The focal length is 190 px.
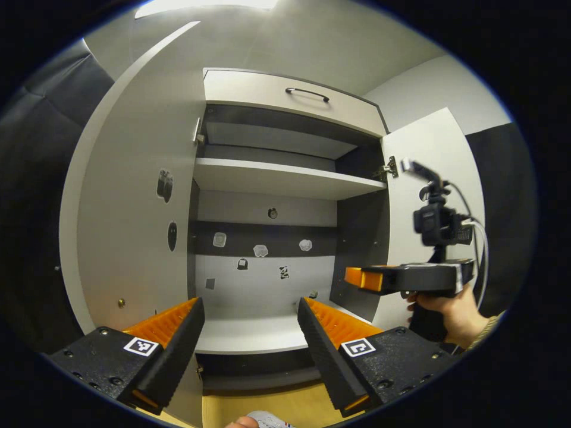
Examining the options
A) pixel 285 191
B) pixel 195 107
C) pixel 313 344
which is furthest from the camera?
pixel 285 191

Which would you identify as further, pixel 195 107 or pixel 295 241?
pixel 295 241

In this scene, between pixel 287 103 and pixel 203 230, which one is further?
pixel 203 230

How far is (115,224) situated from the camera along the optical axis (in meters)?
0.07

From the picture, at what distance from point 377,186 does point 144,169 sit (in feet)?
1.52

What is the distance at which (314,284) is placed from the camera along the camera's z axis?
63.1cm

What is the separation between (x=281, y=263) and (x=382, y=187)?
399 mm

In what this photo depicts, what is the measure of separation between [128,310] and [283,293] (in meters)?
0.59

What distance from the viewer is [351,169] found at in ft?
1.87

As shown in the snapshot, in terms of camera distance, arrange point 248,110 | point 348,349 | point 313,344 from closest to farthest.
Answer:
point 348,349, point 313,344, point 248,110

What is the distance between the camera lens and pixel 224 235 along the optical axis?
55.4 centimetres

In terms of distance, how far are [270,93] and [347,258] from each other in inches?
22.37

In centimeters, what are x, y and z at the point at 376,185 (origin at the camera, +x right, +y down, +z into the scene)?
(22.5, -7.7, 42.3)

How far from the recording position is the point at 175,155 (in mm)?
183

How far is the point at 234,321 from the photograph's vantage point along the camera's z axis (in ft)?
1.55

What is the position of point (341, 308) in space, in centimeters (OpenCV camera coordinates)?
(19.8, 34.8, 54.3)

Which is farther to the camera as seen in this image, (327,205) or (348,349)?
(327,205)

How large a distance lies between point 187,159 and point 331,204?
501mm

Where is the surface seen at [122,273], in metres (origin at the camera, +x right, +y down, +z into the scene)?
(-0.095, 0.042, 0.077)

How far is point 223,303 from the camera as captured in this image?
0.55m

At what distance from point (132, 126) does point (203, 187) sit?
45.6 cm

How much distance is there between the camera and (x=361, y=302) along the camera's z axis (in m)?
0.47

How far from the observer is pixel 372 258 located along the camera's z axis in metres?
0.47
